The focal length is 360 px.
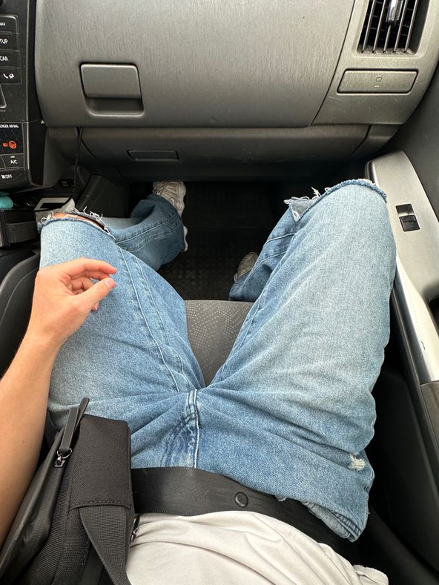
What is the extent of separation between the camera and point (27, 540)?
0.35 metres

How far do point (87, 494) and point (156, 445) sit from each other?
0.14m

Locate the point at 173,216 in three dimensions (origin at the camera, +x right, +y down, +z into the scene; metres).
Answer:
(-0.13, -0.21, 1.04)

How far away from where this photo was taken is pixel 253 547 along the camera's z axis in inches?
15.3

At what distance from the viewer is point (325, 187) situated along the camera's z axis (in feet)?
3.85

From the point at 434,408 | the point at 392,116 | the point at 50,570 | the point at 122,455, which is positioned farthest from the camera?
the point at 392,116

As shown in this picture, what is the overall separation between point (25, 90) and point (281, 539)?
2.71 ft

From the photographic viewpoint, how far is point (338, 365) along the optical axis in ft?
1.66

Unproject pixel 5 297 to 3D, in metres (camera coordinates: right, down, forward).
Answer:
(-0.35, 0.01, 0.59)

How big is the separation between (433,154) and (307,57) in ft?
1.05

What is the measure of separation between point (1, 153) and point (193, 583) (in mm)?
744

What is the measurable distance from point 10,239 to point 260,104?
54 cm

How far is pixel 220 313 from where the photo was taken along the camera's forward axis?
0.74 metres

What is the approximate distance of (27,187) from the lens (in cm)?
73

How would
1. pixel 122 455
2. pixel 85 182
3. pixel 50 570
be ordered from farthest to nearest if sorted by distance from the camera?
pixel 85 182 > pixel 122 455 > pixel 50 570

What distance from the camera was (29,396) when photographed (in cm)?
47

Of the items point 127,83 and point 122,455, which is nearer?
point 122,455

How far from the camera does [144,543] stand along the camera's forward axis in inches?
16.2

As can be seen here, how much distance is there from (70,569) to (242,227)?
1.04m

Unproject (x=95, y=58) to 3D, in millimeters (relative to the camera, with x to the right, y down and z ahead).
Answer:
(-218, -409, 658)

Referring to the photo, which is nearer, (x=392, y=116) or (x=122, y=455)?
(x=122, y=455)

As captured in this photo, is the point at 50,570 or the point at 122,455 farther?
the point at 122,455

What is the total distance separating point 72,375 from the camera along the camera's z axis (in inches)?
21.1
